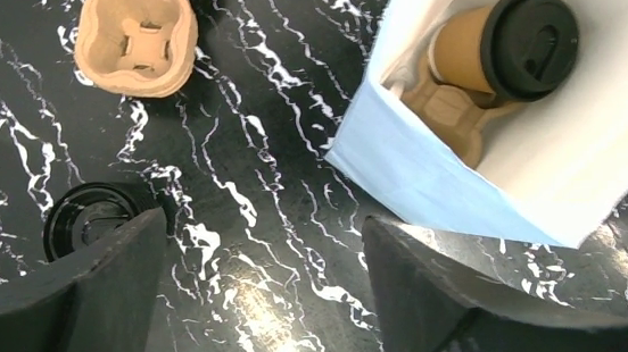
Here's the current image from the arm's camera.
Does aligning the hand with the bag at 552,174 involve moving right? Yes
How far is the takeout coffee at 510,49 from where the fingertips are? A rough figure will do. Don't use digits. Two hundred seventy-seven millimetres
